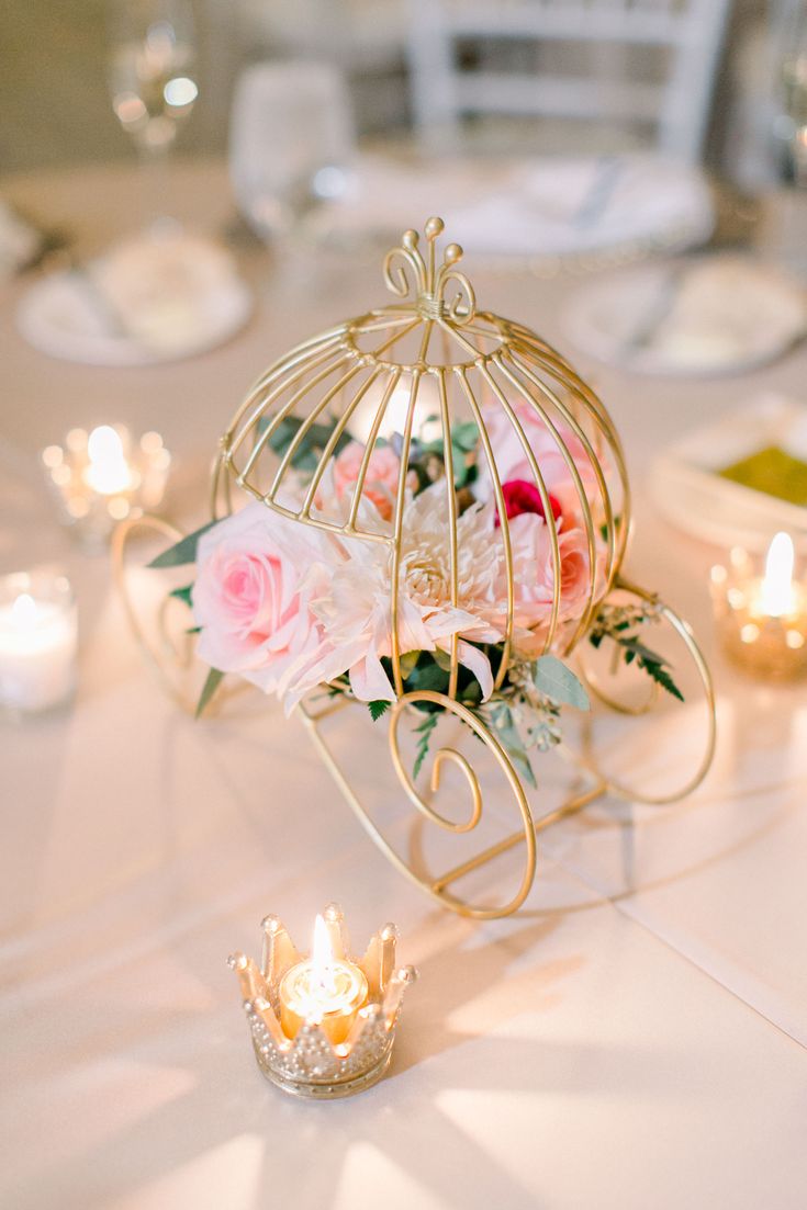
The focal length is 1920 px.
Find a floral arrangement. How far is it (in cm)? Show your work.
Pixel: (344, 580)
Edge pixels: (155, 566), (653, 610)
Size in the image = √((653 − 155)² + (610 − 566)²) = 500 px
Actual size ≈ 22.7 cm
Distance = focal length × actual size ÷ size in the image = 1920 × 22.7 ÷ 500 = 87.2 cm
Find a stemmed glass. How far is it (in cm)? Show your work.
Pixel: (290, 154)
Edge pixels: (288, 284), (292, 61)
Size in the image = √((292 − 288)² + (284 − 61)²) = 223 px
Actual size ≈ 15.9 cm
Distance = focal length × actual size ÷ size in the image = 1920 × 15.9 ÷ 223 = 136.9 cm
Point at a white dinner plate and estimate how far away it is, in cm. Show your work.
Pixel: (138, 304)
Edge pixels: (18, 324), (247, 286)
Size in the image = √((247 − 18)² + (324 − 286)²) = 232 px
Actual size ≈ 17.0 cm
Distance = focal length × actual size ÷ size in the image = 1920 × 17.0 ÷ 232 = 140.7 cm
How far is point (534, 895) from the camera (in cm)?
91.6
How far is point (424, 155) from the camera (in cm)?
155.0
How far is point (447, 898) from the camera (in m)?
0.912
